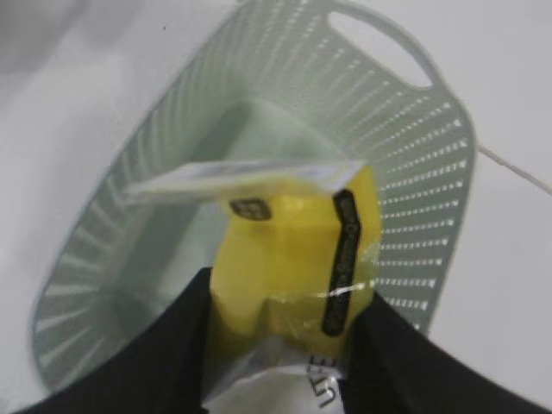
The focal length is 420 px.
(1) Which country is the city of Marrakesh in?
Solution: Marrakesh is in Morocco.
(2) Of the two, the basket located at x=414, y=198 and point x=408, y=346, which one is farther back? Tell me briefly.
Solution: The basket located at x=414, y=198 sits farther back.
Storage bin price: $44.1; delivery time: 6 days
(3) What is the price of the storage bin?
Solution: $44.1
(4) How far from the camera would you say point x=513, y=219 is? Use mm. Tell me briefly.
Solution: Around 345 mm.
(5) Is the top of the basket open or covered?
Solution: The top of the basket is open.
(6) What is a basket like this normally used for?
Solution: Holding or carrying items
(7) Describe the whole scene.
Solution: A shiny yellow package with black markings is seen close up, with dark gripper fingers on either side of it. Behind it is a pale basket with rows of small holes, resting on a light surface. The picture is somewhat blurry.
